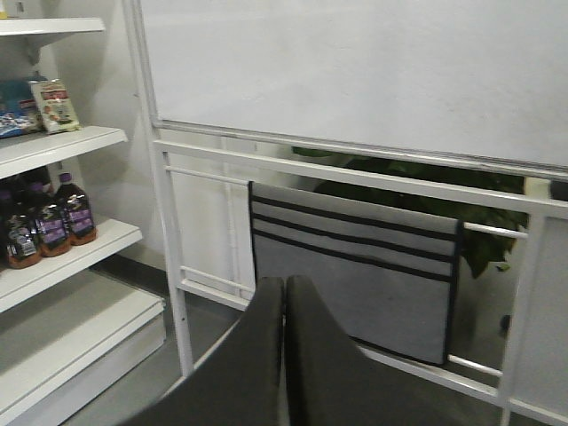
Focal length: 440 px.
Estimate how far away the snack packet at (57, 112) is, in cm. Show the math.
Real size ≈ 14.9 cm
Edge pixels: (46, 81), (64, 131)
Size in the image = √((64 - 46)² + (131 - 81)²) = 53 px
Distance from the camera = focal length · real size / size in the image = 440 · 14.9 / 53 = 123.7 cm
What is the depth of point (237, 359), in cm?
7.7
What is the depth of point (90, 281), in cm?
154.0
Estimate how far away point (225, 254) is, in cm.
148.2
